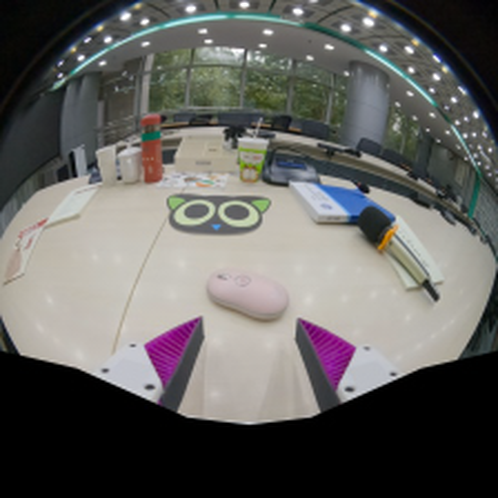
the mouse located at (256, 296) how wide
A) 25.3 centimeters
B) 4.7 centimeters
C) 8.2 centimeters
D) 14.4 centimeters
B) 4.7 centimeters

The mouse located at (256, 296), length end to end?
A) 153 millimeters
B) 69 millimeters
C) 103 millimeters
C) 103 millimeters

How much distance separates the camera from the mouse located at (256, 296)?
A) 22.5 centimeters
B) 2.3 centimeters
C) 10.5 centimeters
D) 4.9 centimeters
A) 22.5 centimeters

